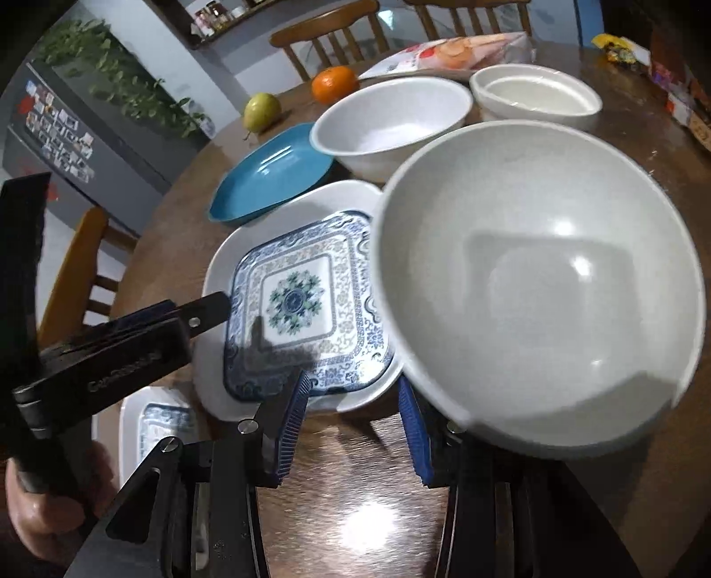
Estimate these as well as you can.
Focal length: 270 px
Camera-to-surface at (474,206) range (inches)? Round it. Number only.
5

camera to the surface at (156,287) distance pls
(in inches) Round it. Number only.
11

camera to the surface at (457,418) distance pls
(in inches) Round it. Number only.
3

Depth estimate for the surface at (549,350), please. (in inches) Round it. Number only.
4

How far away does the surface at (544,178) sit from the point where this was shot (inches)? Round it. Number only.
4

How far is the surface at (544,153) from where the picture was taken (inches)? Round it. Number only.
4

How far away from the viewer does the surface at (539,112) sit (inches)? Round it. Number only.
3

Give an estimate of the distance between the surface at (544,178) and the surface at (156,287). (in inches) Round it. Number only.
15

